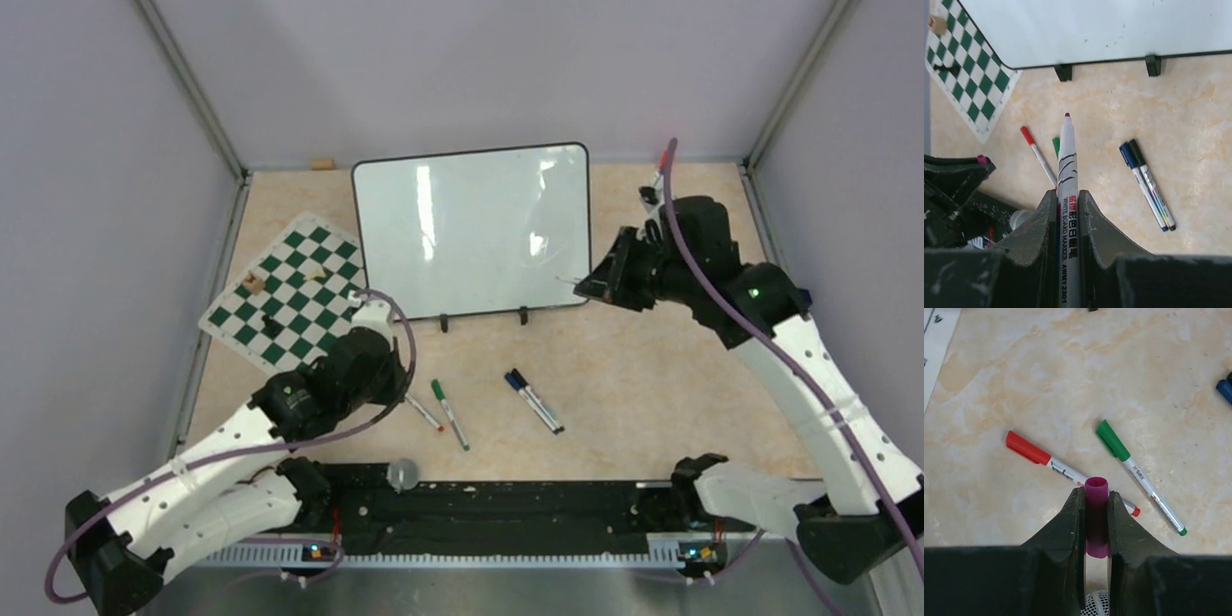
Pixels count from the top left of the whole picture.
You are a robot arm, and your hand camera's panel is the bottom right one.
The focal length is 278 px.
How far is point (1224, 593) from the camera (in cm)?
3.1
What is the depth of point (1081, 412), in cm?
25.5
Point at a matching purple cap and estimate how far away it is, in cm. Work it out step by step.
Position in the image: (1096, 513)
Endpoints: (1096, 476), (1098, 557)
Size in pixels = √((1098 − 1096)² + (557 − 476)²) = 81 px
Real size ≈ 3.9 cm
Distance from the camera = focal length × real size / size in pixels = 278 × 3.9 / 81 = 13.4 cm
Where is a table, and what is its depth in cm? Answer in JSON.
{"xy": [1179, 365], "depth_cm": 27.2}
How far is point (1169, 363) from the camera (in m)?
0.27
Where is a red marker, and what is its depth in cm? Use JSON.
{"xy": [1032, 452], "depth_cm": 23.9}
